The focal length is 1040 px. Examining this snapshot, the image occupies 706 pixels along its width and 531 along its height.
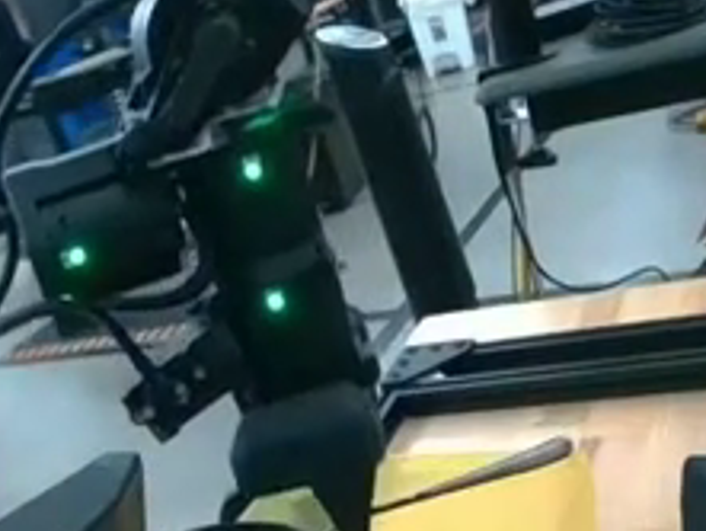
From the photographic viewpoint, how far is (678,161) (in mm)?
3749

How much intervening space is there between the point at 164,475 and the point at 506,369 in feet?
7.48

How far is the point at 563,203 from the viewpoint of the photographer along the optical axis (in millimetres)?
3748

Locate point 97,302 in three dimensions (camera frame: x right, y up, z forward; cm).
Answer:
(-10.9, -1.6, 43.9)

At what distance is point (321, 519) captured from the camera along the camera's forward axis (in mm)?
521

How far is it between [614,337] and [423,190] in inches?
52.86

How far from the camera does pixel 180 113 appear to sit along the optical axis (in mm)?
419

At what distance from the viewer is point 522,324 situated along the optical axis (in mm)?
834

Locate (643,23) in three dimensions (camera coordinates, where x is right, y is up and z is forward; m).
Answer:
(0.284, 0.236, 1.036)

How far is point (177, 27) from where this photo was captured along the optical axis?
422mm

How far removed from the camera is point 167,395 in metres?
0.46

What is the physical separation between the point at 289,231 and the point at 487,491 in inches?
7.41

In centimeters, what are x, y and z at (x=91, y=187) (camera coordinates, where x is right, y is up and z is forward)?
(-11.0, 3.2, 43.3)

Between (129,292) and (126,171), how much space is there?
0.05m

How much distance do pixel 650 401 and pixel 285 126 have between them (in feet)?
1.15

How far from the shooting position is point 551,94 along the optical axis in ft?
3.46

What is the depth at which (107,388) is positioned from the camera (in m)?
3.58
